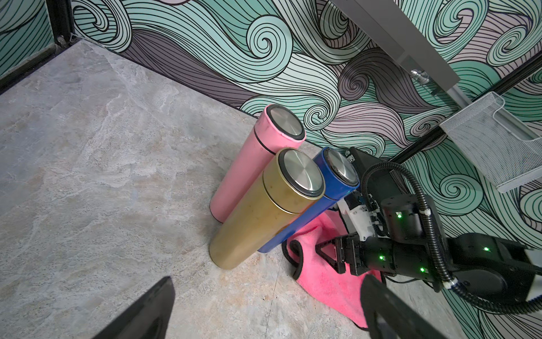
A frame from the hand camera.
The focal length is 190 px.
pre-approach TCP alignment for the pink tumbler at pixel 277,132: right 1.2 cm, then up 2.8 cm
pre-approach TCP alignment for the pink cloth at pixel 334,288: right 13.9 cm, then down 29.2 cm
pre-approach TCP alignment for the steel lid at pixel 302,173: right 3.4 cm, then up 0.2 cm
the pink tumbler at pixel 277,132 forward distance from tips along the gripper's axis: 15.3 cm
the gold tumbler at pixel 288,186 sideways correction: right 2.0 cm
the gold tumbler at pixel 288,186 forward separation from fingertips along the gripper's axis: 9.1 cm
